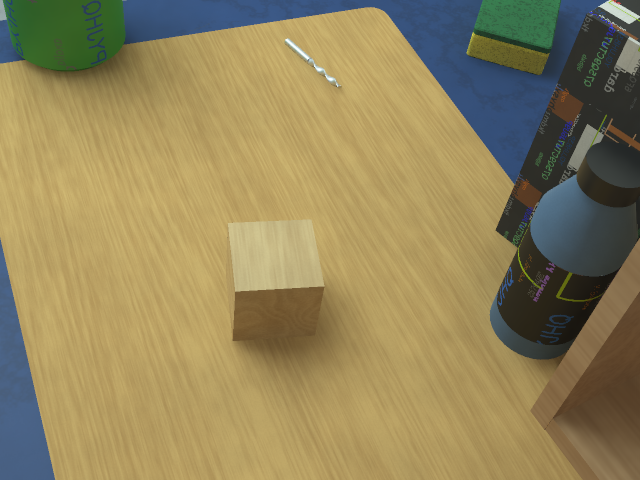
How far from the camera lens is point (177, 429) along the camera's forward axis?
404 mm

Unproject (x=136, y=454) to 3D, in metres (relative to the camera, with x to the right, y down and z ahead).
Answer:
(-0.088, 0.103, 0.394)

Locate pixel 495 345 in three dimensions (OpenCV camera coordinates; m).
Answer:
(0.098, 0.059, 0.458)

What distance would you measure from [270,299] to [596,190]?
166 millimetres

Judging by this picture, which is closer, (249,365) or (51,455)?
(51,455)

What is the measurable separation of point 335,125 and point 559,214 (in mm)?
211

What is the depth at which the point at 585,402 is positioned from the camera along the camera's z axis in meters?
0.426

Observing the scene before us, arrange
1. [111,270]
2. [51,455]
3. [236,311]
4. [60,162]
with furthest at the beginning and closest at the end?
[60,162], [111,270], [236,311], [51,455]

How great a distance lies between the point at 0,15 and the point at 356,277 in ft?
4.912

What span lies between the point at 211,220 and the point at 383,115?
0.155 m

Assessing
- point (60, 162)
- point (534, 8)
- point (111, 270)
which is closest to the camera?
point (111, 270)

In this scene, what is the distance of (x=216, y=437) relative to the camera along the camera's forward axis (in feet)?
1.325

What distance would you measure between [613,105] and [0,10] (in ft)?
5.269

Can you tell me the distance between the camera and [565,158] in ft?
1.456

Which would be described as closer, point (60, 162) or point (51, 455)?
point (51, 455)

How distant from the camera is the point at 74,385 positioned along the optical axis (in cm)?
41.3

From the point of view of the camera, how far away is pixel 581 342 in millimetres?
377

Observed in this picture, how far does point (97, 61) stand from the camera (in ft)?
1.846

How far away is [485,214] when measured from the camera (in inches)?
20.56

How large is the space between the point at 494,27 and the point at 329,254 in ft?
0.797

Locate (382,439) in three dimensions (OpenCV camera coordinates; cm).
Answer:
(3.2, 10.1, 41.3)

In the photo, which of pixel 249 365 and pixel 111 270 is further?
pixel 111 270

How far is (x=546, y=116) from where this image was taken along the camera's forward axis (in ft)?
1.442
